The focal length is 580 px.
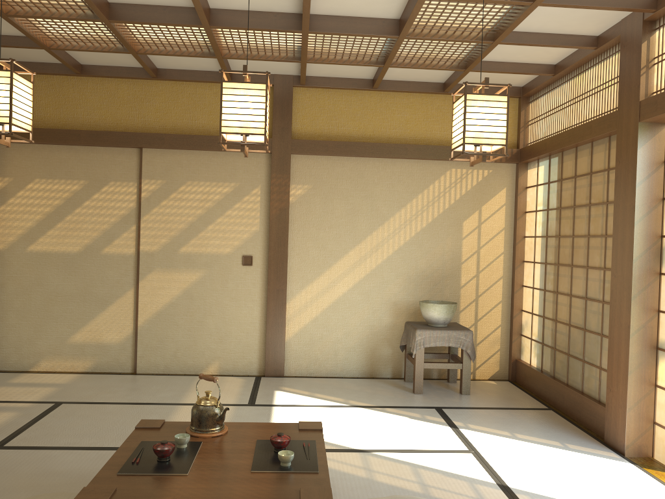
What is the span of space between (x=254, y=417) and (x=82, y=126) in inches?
131

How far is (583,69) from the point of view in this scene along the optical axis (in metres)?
4.76

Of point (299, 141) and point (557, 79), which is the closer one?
point (557, 79)

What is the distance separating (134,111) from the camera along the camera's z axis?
5663 millimetres

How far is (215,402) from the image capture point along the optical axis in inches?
119

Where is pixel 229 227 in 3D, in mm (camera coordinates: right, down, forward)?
(-1027, -224, 5749)

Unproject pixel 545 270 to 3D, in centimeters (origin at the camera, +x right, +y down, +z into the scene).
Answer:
(198, 20, 536)

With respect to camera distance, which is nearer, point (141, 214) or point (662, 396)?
point (662, 396)

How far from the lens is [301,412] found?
4560mm

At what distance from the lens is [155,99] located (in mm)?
5675

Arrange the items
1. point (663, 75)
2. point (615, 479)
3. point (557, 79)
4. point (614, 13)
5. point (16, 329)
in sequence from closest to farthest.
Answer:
point (615, 479), point (663, 75), point (614, 13), point (557, 79), point (16, 329)

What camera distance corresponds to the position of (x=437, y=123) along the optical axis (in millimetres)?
5861

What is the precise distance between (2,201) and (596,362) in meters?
5.55

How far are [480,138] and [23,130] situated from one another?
2253 millimetres

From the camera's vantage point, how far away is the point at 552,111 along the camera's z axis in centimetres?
532

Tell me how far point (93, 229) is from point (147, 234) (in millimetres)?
533

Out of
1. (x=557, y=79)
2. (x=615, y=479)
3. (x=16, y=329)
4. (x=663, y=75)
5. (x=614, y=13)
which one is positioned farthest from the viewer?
(x=16, y=329)

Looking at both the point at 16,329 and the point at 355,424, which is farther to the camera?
the point at 16,329

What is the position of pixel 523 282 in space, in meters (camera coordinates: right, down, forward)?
(1.94, 0.34, 5.87)

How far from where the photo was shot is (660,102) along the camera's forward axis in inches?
142

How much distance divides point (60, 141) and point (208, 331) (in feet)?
7.63

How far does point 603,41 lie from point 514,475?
3.16 meters

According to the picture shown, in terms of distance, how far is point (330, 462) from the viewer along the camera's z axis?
3.55 m
